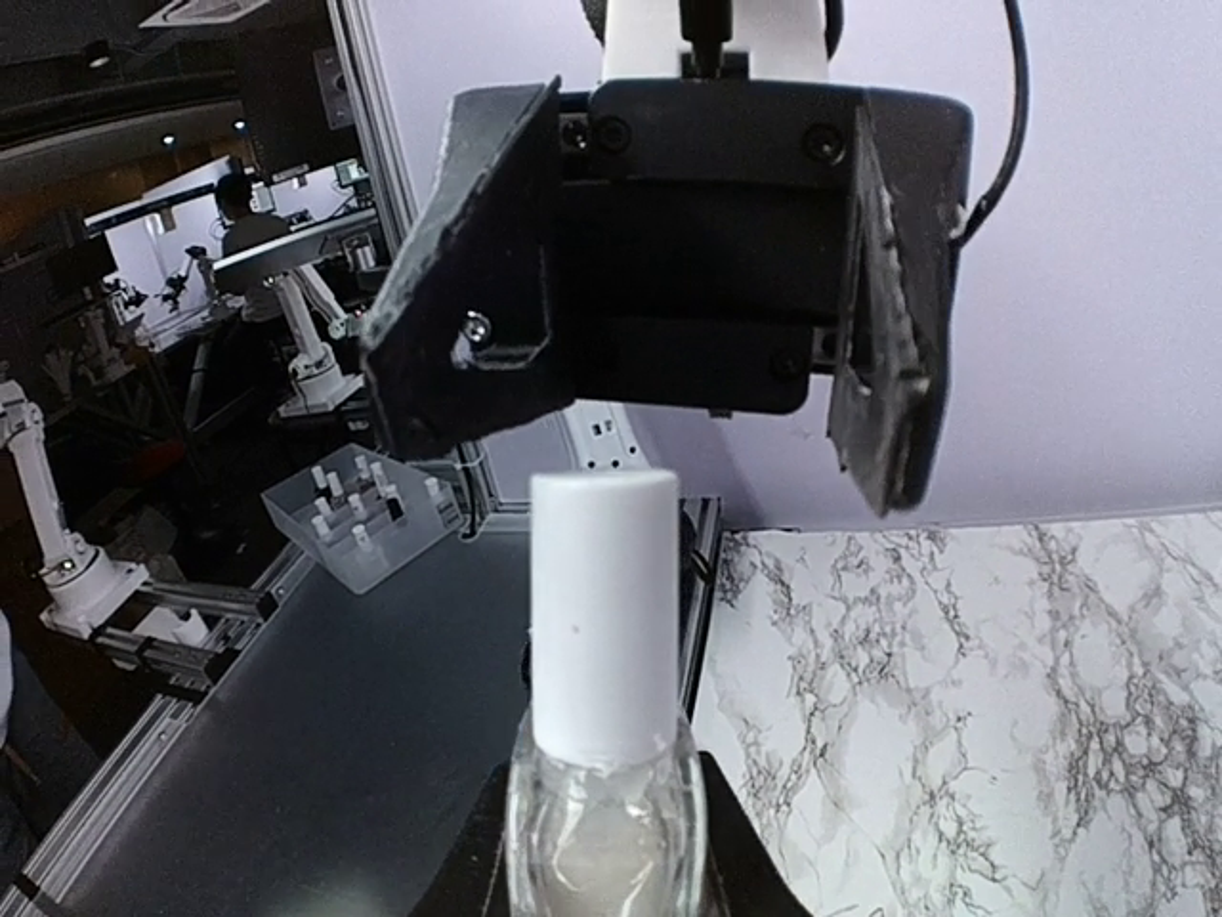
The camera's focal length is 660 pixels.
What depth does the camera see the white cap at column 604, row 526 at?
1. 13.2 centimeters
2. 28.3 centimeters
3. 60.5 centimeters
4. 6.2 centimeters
4
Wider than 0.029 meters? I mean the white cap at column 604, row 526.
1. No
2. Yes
1
